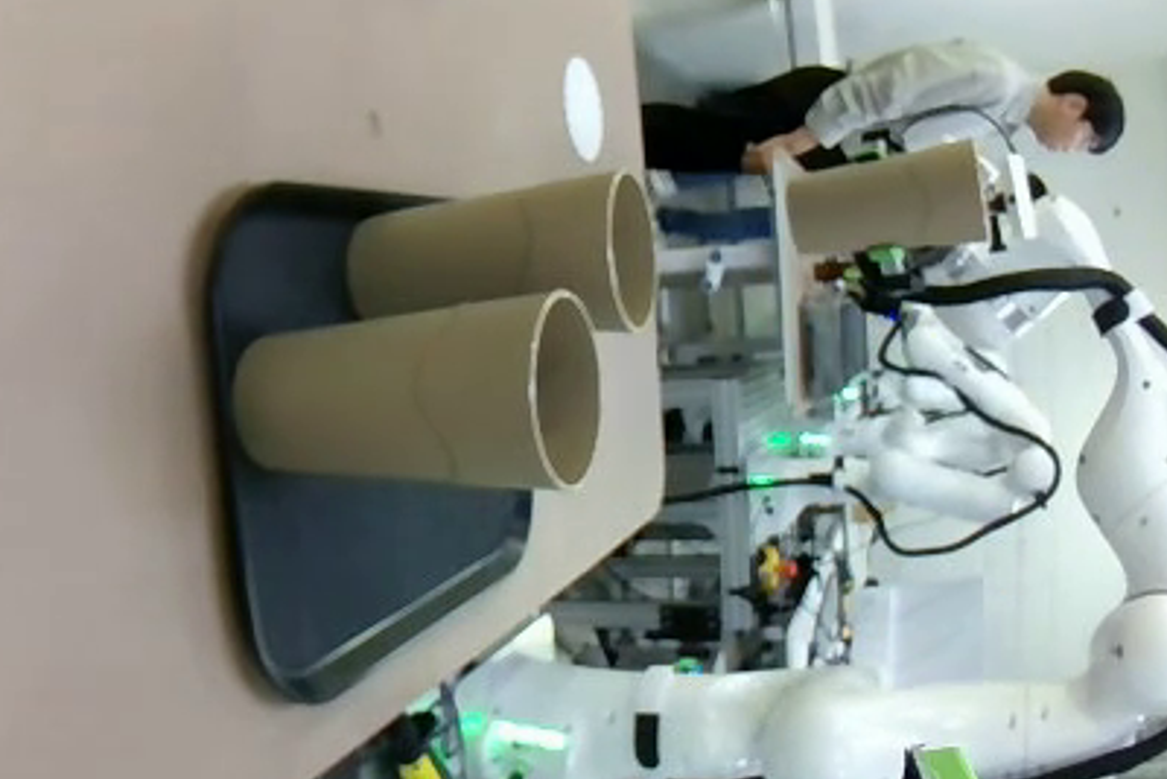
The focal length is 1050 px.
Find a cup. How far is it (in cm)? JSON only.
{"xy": [579, 237], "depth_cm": 51.7}
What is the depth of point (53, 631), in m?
0.379
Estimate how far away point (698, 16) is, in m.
3.676
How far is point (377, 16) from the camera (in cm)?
60.8
